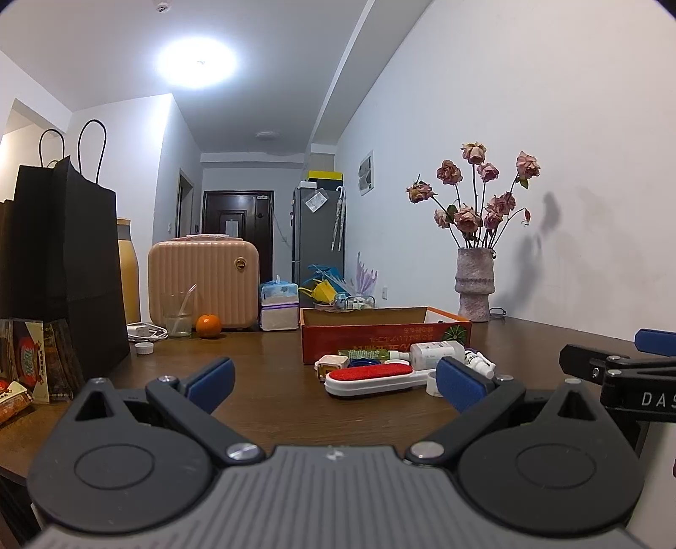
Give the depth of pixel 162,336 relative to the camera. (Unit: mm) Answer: 652 millimeters
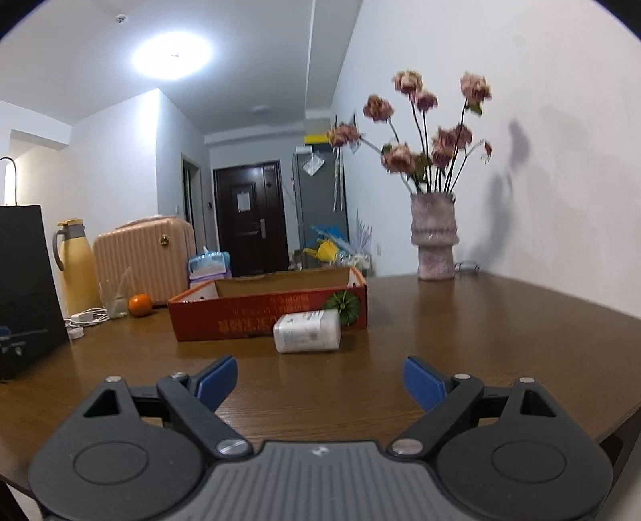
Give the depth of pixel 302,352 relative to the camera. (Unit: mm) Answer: 390 millimeters
